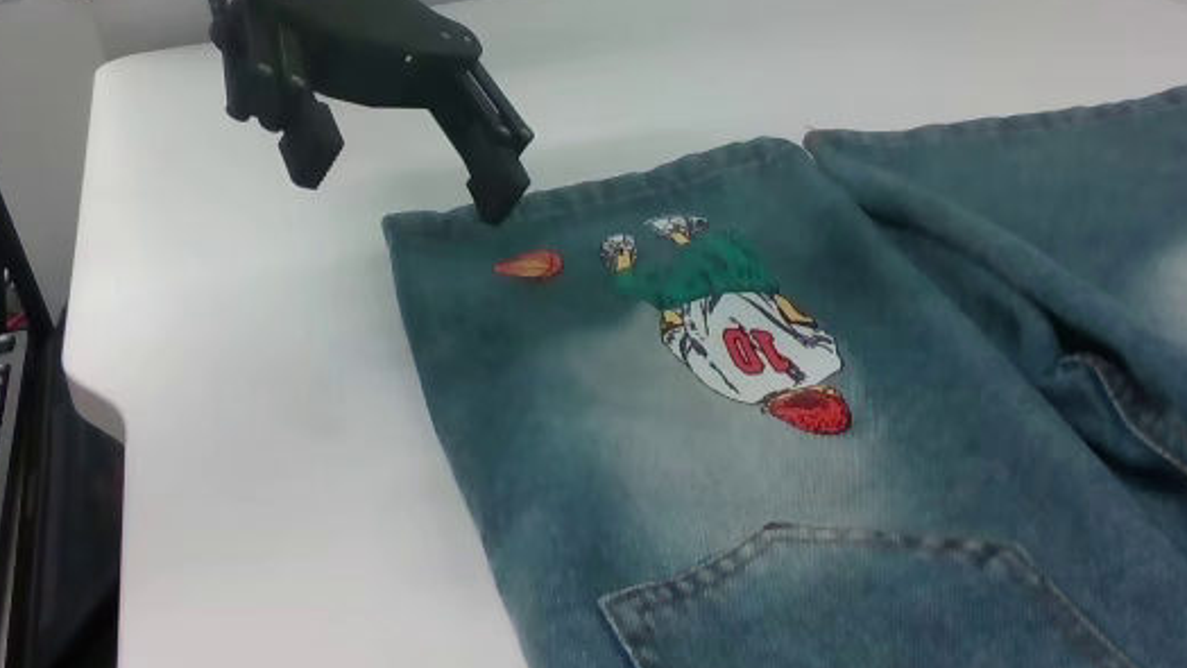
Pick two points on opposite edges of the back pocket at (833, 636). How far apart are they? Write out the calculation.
Physical size: about 11.8 cm
Opposite edges: (617, 636), (1102, 636)
Size in pixels = 1102 - 617 = 485 px
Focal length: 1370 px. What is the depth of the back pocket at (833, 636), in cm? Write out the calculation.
Depth = focal length * physical size / size in pixels = 1370 * 11.8 / 485 = 33.3 cm
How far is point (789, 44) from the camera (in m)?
0.771
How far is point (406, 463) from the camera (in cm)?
44.4
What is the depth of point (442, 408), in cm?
46.2
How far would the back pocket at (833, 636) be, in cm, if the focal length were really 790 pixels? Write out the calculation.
Depth = focal length * physical size / size in pixels = 790 * 11.8 / 485 = 19.2 cm
